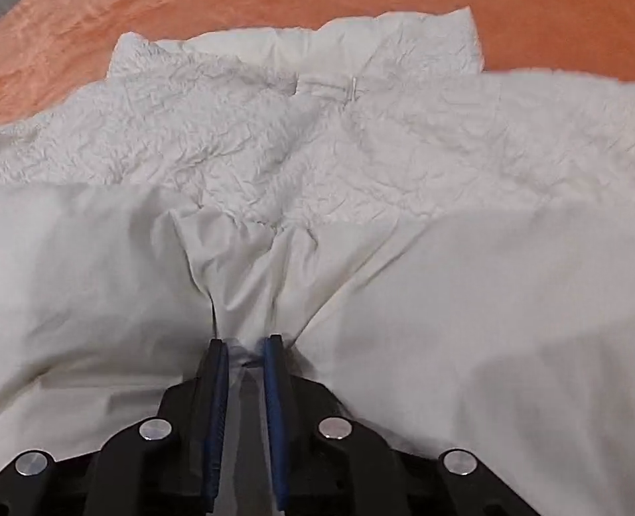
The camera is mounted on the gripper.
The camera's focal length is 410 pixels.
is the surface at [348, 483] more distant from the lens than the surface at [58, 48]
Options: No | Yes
No
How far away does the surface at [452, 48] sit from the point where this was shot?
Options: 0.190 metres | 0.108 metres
0.190 metres
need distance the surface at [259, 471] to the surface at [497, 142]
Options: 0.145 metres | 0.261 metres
0.145 metres
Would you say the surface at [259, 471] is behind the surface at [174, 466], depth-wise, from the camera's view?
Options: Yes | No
Yes
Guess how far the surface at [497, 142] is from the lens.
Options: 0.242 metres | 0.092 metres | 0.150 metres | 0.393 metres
0.150 metres
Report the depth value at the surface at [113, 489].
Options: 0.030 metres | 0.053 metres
0.053 metres
